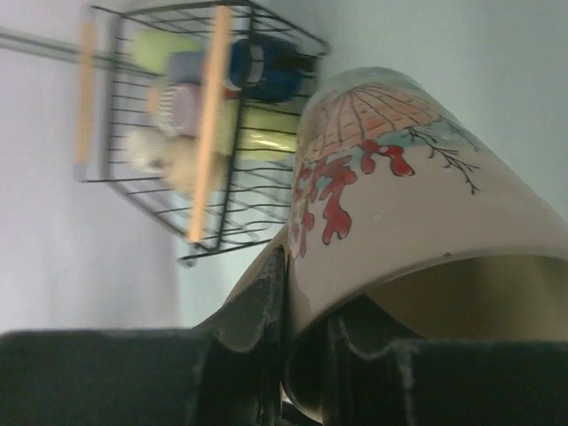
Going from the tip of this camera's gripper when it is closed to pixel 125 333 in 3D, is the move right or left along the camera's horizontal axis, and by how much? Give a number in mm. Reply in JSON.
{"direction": "left", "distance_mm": 22}

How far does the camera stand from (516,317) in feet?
0.414

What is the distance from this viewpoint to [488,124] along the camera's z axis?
37.8 cm

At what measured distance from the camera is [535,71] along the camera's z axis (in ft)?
1.127

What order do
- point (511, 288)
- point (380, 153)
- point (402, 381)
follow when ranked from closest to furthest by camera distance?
1. point (402, 381)
2. point (380, 153)
3. point (511, 288)

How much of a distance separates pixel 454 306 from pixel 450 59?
1.166ft

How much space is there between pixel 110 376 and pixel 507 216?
8.1 cm

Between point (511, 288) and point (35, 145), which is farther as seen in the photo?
point (35, 145)

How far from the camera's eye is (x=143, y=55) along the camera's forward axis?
70.4 cm

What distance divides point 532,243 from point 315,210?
0.173 ft

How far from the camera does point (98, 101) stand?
87.9 centimetres

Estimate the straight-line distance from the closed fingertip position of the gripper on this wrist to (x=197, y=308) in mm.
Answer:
739

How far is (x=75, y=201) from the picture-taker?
836 mm

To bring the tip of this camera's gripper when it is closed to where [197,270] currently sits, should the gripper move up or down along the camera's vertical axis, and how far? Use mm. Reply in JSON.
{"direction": "down", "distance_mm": 105}

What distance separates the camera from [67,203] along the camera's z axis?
82.4 cm

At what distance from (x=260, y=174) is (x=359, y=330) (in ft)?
1.909

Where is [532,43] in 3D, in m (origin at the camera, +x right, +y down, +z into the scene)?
(0.235, -0.160, 0.344)

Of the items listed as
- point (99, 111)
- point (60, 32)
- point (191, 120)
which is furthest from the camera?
point (99, 111)

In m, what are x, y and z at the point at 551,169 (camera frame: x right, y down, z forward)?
(0.249, -0.040, 0.338)

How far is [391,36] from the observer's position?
0.457 metres

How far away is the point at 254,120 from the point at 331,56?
0.484 feet

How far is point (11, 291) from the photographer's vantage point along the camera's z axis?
2.454 feet

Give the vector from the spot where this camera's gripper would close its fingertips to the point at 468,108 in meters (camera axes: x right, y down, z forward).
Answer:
(0.188, -0.127, 0.243)

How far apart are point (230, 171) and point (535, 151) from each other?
321 mm

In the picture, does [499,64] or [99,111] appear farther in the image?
[99,111]

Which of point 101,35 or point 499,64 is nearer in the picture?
point 499,64

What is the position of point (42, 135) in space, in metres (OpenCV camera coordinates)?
(-0.488, -0.157, 0.800)
